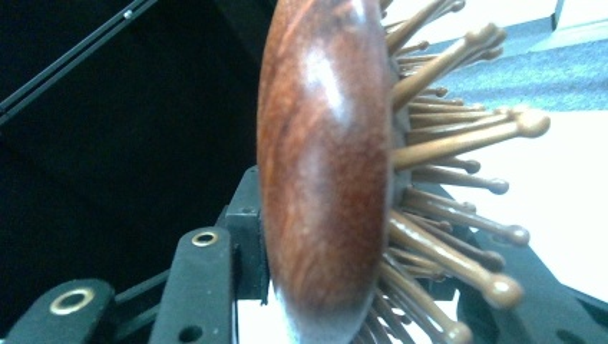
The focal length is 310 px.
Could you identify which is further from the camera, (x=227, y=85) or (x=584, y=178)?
(x=227, y=85)

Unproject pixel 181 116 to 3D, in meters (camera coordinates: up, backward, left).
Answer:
(0.207, -1.173, 0.460)

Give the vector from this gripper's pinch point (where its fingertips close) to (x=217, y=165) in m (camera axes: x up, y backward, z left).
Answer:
(0.032, -1.202, 0.372)

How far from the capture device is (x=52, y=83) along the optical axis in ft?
2.91

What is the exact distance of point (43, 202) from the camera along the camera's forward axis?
0.94 meters

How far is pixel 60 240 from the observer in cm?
98.5

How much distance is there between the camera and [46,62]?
2.873ft

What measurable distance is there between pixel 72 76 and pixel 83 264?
60.7cm

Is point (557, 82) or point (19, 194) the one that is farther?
point (557, 82)

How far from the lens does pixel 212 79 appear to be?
122.8cm

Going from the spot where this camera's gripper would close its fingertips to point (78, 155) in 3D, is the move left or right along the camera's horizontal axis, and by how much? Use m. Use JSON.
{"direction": "left", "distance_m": 0.721}

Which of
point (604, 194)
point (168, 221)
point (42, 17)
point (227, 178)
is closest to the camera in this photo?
point (604, 194)

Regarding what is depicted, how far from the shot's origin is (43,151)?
0.91 metres

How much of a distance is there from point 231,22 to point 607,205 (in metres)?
1.26

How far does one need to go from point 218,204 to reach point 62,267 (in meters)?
0.57

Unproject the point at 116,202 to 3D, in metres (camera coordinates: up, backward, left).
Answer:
(-0.109, -1.082, 0.651)

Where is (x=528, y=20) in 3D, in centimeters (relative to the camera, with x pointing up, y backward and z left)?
(65.7, -134.6, -97.9)

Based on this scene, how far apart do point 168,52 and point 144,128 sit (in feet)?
0.93

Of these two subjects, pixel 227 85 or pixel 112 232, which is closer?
pixel 112 232

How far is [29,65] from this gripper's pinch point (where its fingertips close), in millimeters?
1106

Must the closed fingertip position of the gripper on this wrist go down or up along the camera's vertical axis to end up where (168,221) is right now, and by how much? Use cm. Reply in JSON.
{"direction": "down", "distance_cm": 18.8}

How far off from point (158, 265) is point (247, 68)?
87.6 centimetres

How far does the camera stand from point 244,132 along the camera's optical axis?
4.494 feet

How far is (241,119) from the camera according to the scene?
52.99 inches

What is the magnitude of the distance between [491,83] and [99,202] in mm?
1554

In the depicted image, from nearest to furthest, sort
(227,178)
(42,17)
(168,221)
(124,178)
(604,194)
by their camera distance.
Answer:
1. (604,194)
2. (42,17)
3. (124,178)
4. (168,221)
5. (227,178)

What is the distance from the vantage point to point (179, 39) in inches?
44.05
